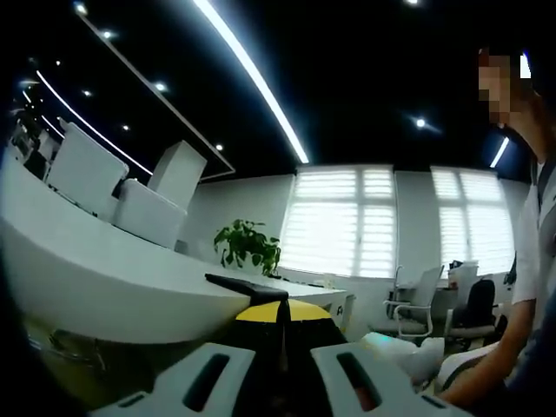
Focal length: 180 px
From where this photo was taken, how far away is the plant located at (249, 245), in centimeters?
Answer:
101.6 centimeters.
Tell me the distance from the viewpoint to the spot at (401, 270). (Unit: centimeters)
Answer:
177.2 centimeters.
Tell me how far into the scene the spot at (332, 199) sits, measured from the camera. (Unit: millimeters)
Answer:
2740 millimeters.
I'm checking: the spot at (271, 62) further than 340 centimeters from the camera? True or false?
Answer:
False.
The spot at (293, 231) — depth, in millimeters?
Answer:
2766 millimeters.
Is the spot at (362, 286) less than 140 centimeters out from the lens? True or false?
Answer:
False.
